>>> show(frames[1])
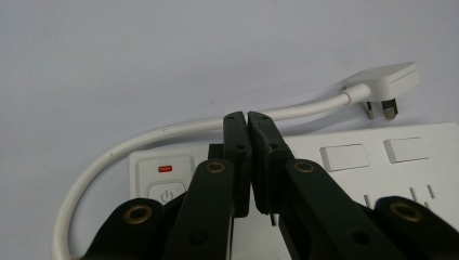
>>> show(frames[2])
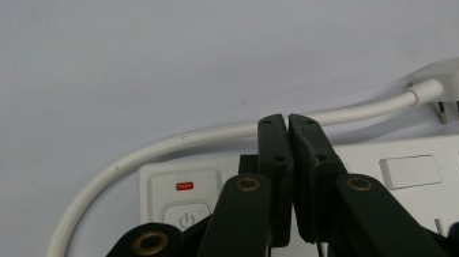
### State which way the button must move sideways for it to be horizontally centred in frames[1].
left

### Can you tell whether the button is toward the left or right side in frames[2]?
right

